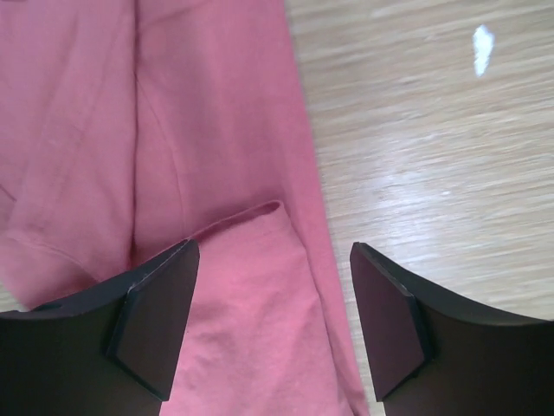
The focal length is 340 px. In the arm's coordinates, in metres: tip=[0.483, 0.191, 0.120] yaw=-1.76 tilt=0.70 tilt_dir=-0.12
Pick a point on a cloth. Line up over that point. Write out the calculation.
Cloth: at (154, 125)
Where the gripper would land: (282, 209)
Offset right in the picture ≈ -0.091 m
Offset up in the picture ≈ 0.059 m
Picture right, in the arm's axes = (cos(yaw), sin(yaw)) = (cos(-1.76), sin(-1.76)) = (-0.188, -0.982)
Picture up, in the arm's axes = (-sin(yaw), cos(yaw)) = (0.982, -0.188)
Move = offset right × picture right + offset up × picture up = -0.091 × (-0.188, -0.982) + 0.059 × (0.982, -0.188) = (0.075, 0.078) m
New position = tip + move = (0.483, 0.191) + (0.075, 0.078) = (0.558, 0.269) m
Length of the move = √(0.075² + 0.078²) = 0.108 m
Already lined up (within 0.02 m)? 0.108 ≥ 0.02, so no
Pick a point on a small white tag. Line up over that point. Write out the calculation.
Small white tag: at (483, 38)
Where the gripper would land: (282, 209)
Offset right in the picture ≈ 0.130 m
Offset up in the picture ≈ 0.114 m
Picture right, in the arm's axes = (cos(yaw), sin(yaw)) = (cos(-1.76), sin(-1.76)) = (-0.188, -0.982)
Picture up, in the arm's axes = (-sin(yaw), cos(yaw)) = (0.982, -0.188)
Move = offset right × picture right + offset up × picture up = 0.130 × (-0.188, -0.982) + 0.114 × (0.982, -0.188) = (0.088, -0.149) m
New position = tip + move = (0.483, 0.191) + (0.088, -0.149) = (0.571, 0.042) m
Length of the move = √(0.088² + (-0.149)²) = 0.173 m
Already lined up (within 0.02 m)? 0.173 ≥ 0.02, so no
